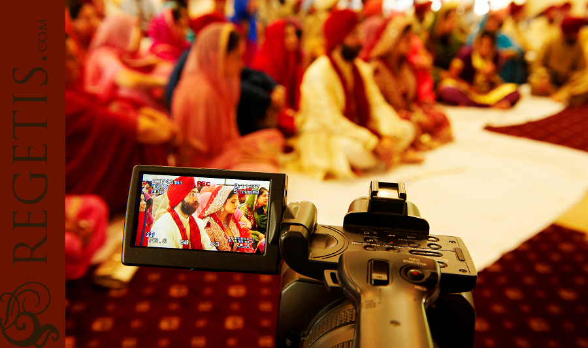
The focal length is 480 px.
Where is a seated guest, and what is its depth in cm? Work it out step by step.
Pixel: (108, 140)
Edge pixels: (66, 39), (126, 205)
Apparent size = √((126 - 66)² + (205 - 39)²) = 177 px
Actual size ≈ 79.0 cm
Depth = focal length · actual size / apparent size = 480 · 79.0 / 177 = 214.2 cm
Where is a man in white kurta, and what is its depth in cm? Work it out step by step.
Pixel: (329, 110)
Edge pixels: (333, 11), (353, 176)
Apparent size = √((353 - 333)² + (176 - 11)²) = 166 px
Actual size ≈ 95.1 cm
Depth = focal length · actual size / apparent size = 480 · 95.1 / 166 = 275.0 cm
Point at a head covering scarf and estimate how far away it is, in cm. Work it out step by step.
Pixel: (203, 92)
Edge pixels: (202, 165), (212, 24)
Apparent size = √((212 - 202)² + (165 - 24)²) = 141 px
Actual size ≈ 71.2 cm
Depth = focal length · actual size / apparent size = 480 · 71.2 / 141 = 242.4 cm
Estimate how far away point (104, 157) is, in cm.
216.9
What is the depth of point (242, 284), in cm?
195.0
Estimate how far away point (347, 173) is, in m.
2.73
